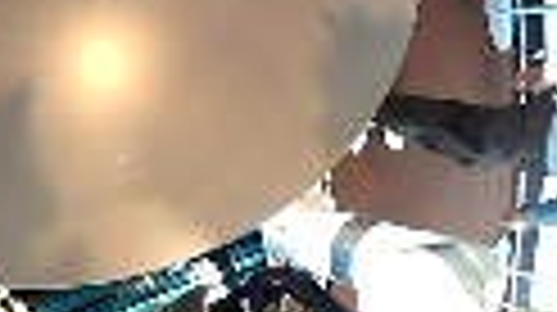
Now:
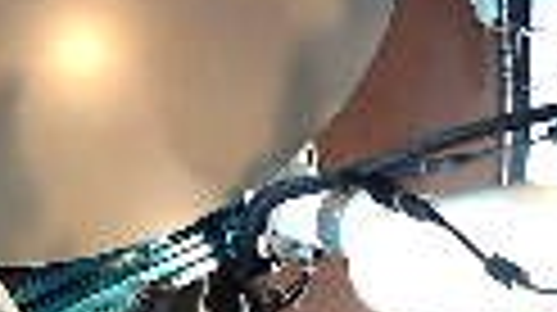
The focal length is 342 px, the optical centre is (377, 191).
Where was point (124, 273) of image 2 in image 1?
[141, 296]
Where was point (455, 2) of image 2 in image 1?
[471, 28]
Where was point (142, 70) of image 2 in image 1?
[164, 104]
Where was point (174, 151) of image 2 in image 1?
[192, 183]
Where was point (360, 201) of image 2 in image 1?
[373, 234]
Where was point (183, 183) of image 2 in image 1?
[199, 214]
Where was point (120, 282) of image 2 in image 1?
[136, 305]
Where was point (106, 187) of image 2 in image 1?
[126, 216]
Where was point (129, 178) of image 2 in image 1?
[148, 208]
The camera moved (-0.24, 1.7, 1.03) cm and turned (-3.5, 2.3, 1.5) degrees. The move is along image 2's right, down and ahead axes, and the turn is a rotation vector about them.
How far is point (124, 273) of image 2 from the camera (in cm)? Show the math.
Match in image 1: (141, 296)
Lens distortion: too large to triangulate
Estimated depth: about 33.9 cm
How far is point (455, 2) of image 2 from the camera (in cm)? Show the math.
Match in image 1: (471, 28)
Lens distortion: too large to triangulate
Estimated depth: about 211.3 cm
